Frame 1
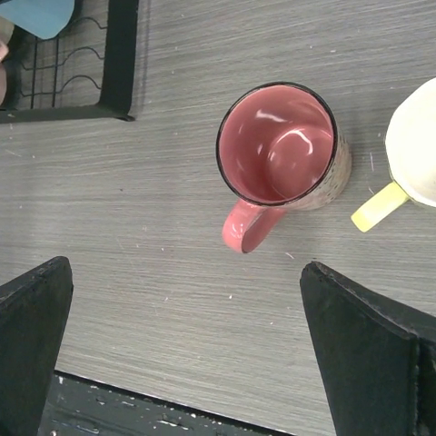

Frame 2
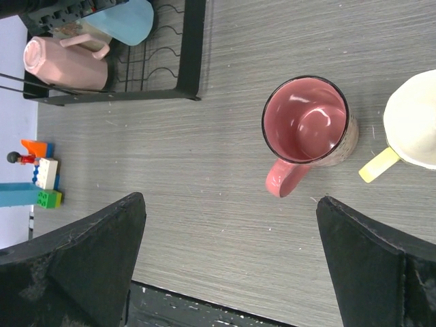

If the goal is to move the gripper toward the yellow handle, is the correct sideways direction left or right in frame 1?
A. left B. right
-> B
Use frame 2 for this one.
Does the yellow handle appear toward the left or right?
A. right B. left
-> A
